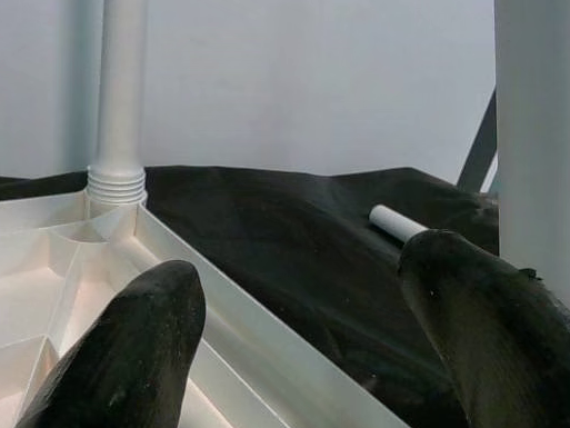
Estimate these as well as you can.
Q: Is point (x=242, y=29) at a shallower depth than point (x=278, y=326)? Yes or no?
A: no
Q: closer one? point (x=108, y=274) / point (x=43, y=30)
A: point (x=108, y=274)
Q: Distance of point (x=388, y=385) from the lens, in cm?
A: 30.2 cm
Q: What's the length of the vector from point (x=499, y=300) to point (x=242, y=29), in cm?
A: 51.5 cm
